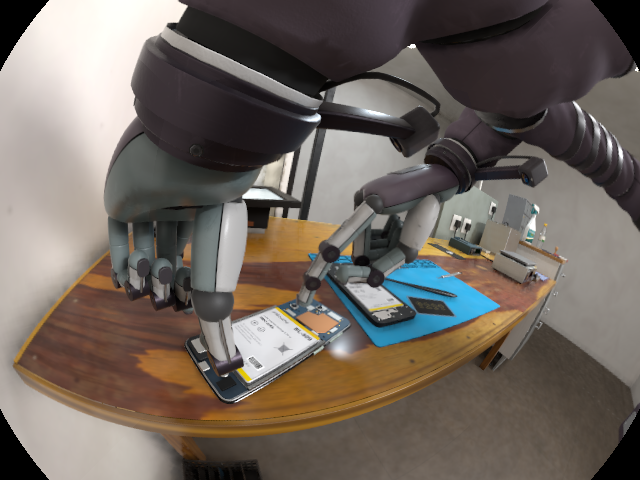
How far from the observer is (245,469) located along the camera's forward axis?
40.8cm

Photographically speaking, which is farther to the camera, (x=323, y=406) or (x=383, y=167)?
(x=383, y=167)

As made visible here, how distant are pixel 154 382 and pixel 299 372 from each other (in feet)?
0.380

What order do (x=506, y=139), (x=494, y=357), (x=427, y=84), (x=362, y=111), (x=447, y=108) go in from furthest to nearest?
(x=447, y=108), (x=427, y=84), (x=494, y=357), (x=506, y=139), (x=362, y=111)

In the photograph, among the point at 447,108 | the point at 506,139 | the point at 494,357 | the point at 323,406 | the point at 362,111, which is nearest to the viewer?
the point at 362,111

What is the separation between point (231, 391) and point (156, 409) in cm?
5.7

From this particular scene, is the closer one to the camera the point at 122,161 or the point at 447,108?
the point at 122,161

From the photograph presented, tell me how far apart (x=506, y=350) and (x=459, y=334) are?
1.448 metres

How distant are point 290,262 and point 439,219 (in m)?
0.861

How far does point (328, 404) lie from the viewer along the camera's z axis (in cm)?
12.9

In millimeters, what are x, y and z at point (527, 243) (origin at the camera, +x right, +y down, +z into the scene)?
(1387, 23, 989)

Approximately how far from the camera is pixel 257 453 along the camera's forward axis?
0.494 m

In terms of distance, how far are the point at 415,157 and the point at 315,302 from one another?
11.721 ft

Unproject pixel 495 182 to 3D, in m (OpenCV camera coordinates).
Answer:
(2.860, -0.937, 2.662)

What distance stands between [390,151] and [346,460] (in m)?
3.385

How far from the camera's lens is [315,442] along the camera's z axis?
59.0 cm

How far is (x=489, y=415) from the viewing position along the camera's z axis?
0.660 meters

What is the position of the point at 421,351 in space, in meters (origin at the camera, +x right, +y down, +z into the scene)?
(0.112, 0.123, 0.200)

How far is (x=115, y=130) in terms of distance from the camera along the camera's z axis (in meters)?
0.201

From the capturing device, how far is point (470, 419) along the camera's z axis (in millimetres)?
667

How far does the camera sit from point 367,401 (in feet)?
0.442

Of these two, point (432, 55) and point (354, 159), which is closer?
point (432, 55)

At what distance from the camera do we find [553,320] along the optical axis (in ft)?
5.126
